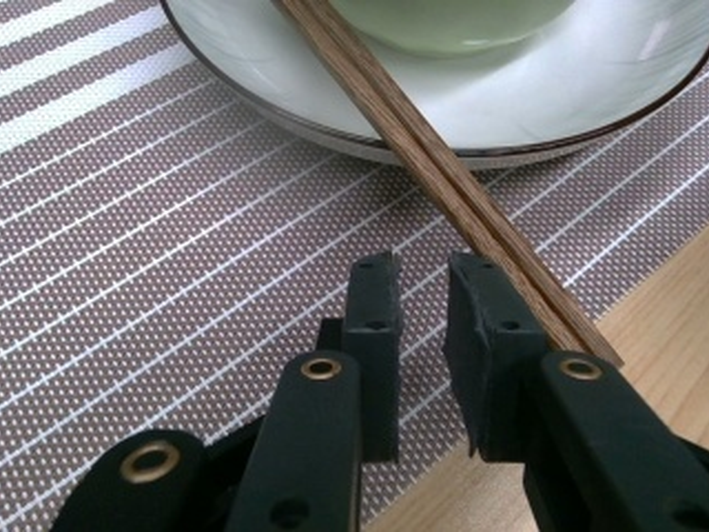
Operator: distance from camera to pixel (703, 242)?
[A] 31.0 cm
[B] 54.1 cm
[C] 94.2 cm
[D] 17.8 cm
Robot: [D] 17.8 cm
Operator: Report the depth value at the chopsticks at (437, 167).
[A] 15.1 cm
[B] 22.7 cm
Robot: [A] 15.1 cm
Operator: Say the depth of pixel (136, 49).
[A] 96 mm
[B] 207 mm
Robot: [B] 207 mm
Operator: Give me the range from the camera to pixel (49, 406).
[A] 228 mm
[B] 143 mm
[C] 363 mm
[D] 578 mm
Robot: [B] 143 mm
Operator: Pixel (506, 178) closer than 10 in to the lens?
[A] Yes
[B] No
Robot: [A] Yes
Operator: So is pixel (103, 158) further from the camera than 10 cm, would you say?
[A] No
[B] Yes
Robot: [B] Yes
